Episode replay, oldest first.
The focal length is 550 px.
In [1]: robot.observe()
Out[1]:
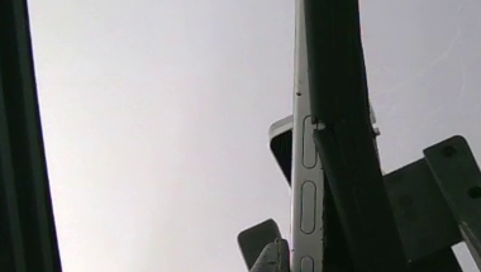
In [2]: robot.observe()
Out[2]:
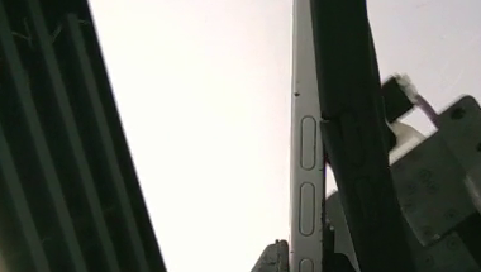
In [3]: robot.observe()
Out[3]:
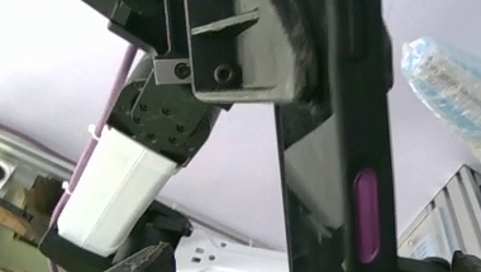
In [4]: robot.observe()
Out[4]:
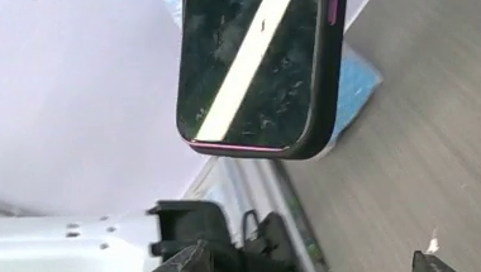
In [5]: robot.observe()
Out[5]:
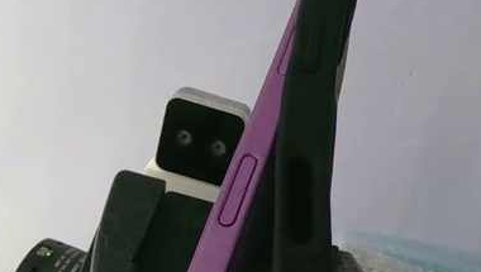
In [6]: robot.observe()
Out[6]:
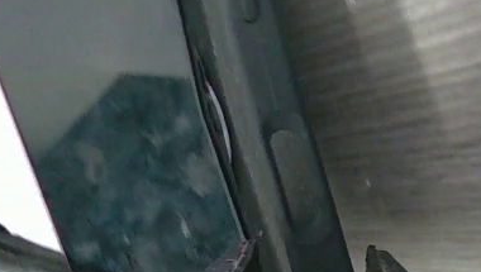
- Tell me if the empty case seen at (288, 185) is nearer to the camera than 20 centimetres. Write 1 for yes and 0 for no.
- 1
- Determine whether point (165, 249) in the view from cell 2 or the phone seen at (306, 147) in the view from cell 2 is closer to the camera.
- The phone seen at (306, 147) in the view from cell 2.
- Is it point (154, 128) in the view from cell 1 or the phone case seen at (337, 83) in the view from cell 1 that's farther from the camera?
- Point (154, 128) in the view from cell 1.
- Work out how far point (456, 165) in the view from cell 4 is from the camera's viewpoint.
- 42.4 centimetres.
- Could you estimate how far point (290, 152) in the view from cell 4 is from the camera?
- 18.0 centimetres.
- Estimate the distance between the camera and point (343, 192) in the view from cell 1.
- 11.5 centimetres.
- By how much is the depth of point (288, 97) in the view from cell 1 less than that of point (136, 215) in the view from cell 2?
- 174.9 centimetres.
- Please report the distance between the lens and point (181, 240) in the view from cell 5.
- 24.9 centimetres.
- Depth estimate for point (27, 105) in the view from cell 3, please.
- 81.6 centimetres.
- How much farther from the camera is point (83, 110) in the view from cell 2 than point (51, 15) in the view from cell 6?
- 225.2 centimetres.
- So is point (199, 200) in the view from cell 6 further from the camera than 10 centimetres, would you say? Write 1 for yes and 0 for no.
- 1
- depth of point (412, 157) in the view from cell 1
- 67.8 centimetres.
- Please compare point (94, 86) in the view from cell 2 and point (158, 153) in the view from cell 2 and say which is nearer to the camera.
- Point (158, 153) in the view from cell 2.
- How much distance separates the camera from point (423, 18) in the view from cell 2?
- 64.0 centimetres.
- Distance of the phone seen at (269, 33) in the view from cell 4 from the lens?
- 19.0 centimetres.
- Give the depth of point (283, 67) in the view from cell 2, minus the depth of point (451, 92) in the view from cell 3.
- 24.1 centimetres.
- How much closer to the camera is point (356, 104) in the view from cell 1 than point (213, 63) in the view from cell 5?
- 54.2 centimetres.
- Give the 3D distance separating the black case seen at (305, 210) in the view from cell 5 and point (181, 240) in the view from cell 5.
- 14.9 centimetres.
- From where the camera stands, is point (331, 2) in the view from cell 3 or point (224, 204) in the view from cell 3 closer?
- Point (331, 2) in the view from cell 3.
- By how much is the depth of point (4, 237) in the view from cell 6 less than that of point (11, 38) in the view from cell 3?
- 55.4 centimetres.
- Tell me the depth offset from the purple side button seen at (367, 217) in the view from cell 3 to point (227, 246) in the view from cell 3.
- 40.8 centimetres.
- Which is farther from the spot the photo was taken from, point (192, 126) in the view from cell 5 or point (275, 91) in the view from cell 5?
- Point (192, 126) in the view from cell 5.
